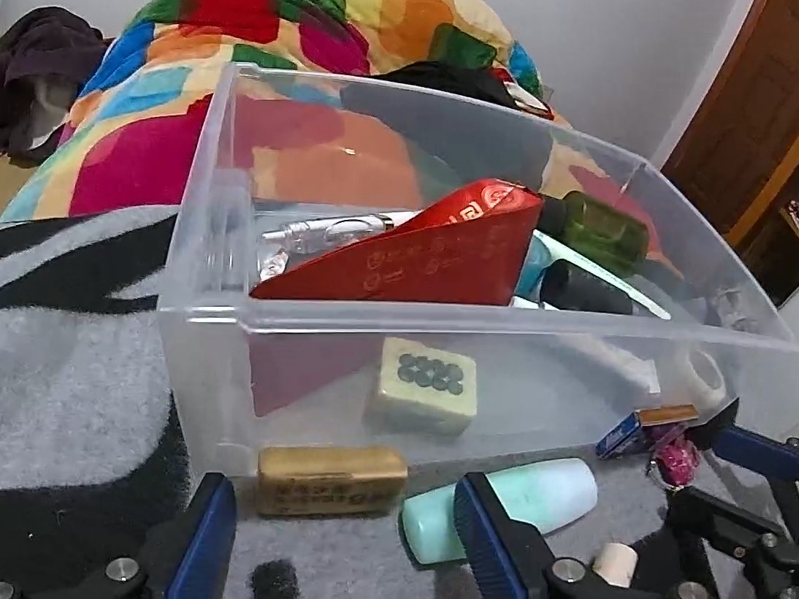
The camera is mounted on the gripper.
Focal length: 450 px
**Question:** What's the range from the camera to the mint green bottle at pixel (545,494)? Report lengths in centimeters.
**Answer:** about 13.0cm

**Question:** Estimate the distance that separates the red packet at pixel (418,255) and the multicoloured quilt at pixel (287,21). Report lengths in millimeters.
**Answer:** about 659mm

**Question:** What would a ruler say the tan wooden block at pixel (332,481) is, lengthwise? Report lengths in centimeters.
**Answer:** about 4.0cm

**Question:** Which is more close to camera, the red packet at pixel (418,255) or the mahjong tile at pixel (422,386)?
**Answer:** the mahjong tile

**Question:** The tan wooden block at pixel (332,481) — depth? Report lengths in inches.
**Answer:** about 4.5in

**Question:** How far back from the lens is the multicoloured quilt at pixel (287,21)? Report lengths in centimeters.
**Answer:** about 54.3cm

